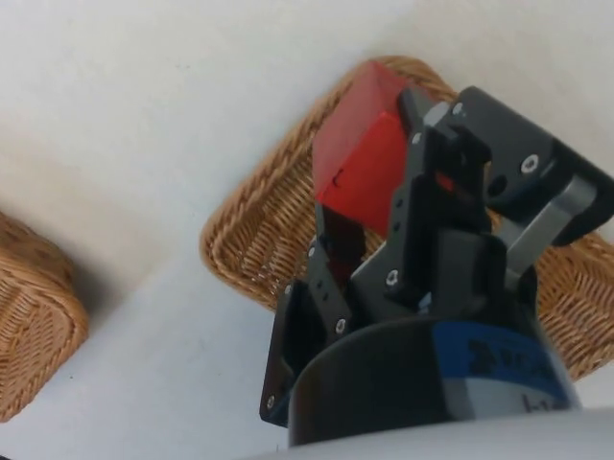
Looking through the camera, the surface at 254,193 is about 13.9 inches away.
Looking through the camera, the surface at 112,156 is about 16.4 inches away.
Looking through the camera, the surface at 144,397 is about 22.8 inches away.
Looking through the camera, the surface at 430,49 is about 14.3 inches away.
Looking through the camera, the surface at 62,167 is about 16.7 inches away.
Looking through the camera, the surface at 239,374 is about 21.8 inches away.
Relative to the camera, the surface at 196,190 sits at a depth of 17.0 inches.
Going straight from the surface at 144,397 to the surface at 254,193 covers 12.6 inches.
